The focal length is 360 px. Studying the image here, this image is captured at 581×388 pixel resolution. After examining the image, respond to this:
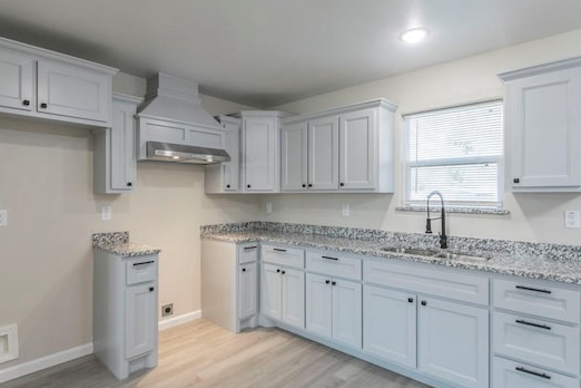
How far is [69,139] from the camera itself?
2.93 metres

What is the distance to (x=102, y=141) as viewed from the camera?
2.94 m

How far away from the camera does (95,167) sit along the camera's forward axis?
3049 millimetres

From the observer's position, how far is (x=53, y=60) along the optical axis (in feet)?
8.16

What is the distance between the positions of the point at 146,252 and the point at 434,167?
2498 mm

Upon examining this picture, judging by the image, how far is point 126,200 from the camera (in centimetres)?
329

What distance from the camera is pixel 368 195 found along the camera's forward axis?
3.54m

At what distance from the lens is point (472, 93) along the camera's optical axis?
9.65ft

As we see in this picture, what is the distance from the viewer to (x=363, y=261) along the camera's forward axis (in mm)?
2851

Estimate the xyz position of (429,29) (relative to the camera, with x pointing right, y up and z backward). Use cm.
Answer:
(93, 111, -251)

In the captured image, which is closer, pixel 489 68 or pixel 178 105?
pixel 489 68

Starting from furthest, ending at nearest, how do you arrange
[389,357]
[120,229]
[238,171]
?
[238,171] → [120,229] → [389,357]

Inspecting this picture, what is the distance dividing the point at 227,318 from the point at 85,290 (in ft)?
4.30

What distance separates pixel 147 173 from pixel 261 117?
1.31 meters

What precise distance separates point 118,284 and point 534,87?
3156mm

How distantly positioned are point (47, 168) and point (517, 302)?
342cm

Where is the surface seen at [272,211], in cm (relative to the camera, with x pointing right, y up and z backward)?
(-23, -22, -444)

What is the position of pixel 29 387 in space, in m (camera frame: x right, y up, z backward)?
(-1.85, -1.37, -2.47)

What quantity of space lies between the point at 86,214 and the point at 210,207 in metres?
1.30

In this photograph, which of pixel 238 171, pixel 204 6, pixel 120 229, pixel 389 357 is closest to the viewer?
pixel 204 6

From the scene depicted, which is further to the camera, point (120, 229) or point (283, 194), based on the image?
point (283, 194)

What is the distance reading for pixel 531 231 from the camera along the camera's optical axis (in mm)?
2626

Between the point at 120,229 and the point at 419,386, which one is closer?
the point at 419,386
